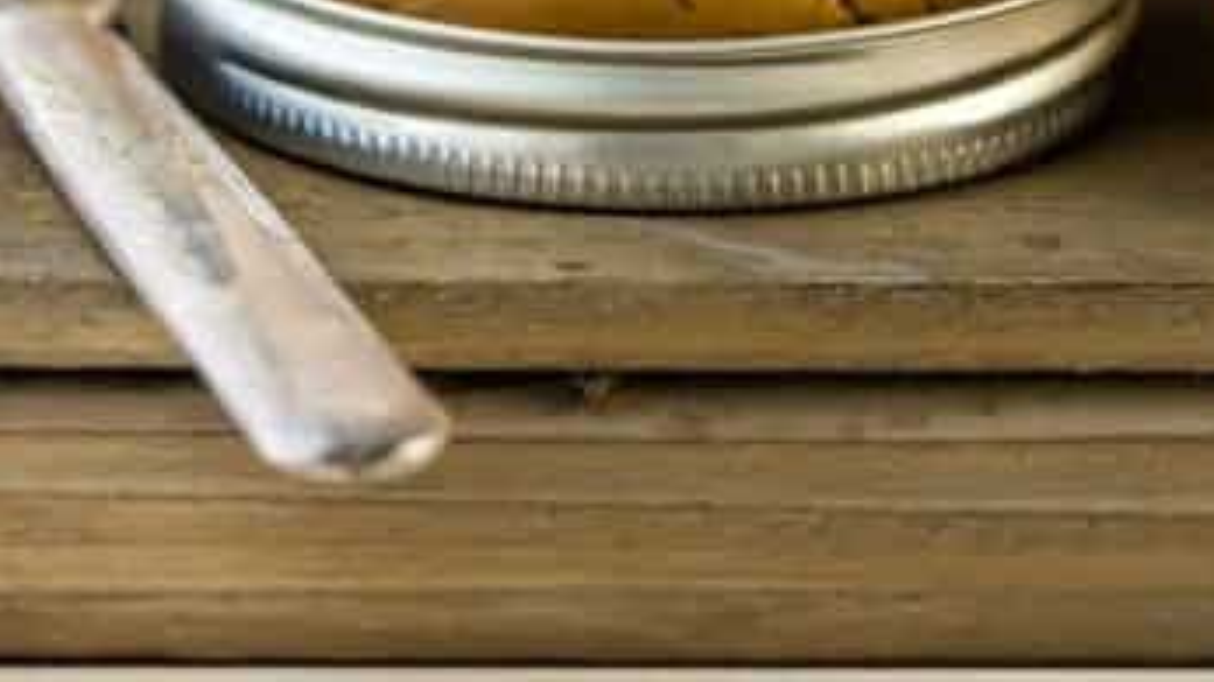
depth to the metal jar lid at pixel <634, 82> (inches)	23.3
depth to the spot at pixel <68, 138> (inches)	23.4
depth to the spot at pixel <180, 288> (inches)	22.4
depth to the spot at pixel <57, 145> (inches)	23.4
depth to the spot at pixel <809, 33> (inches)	23.5
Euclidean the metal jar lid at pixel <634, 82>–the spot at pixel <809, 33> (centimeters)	1.4
